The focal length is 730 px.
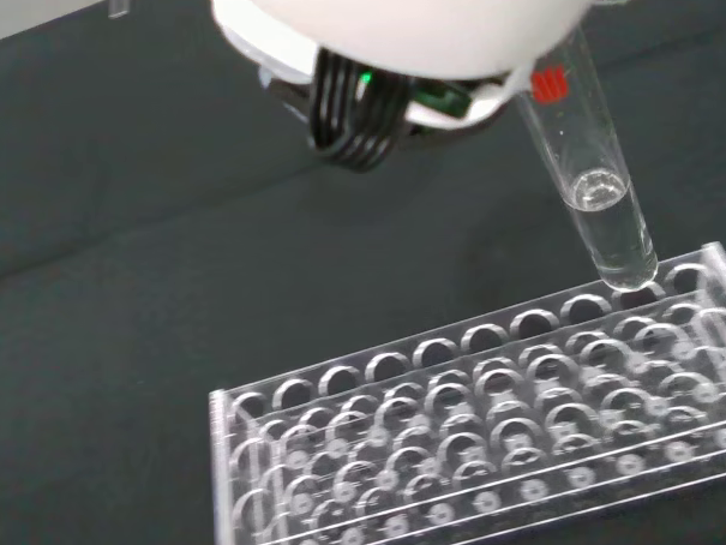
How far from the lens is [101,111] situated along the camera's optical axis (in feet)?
2.126

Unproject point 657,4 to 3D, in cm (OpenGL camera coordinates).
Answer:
(21.1, 19.3, -52.9)

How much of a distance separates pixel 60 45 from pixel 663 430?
65.1cm

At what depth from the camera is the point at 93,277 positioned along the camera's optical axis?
536 millimetres

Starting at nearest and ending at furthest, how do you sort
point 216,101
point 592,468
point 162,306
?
point 592,468 → point 162,306 → point 216,101

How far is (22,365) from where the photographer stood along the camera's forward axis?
0.508 m

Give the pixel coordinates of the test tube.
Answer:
(589, 179)

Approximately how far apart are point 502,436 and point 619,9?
34.1cm

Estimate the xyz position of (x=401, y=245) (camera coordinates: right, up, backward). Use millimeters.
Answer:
(25, 18, -472)

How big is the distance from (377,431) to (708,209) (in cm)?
22.9

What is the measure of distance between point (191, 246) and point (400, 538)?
10.26 inches

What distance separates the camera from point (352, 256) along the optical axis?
479 mm

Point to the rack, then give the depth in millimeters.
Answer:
(487,444), 376 millimeters

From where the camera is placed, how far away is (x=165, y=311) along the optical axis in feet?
1.633

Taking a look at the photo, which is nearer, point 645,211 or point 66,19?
point 645,211

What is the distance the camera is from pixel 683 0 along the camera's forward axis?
1.717 feet

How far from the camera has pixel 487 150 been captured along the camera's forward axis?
1.628ft

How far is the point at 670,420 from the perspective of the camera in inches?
14.11

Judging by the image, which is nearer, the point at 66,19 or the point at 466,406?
the point at 466,406
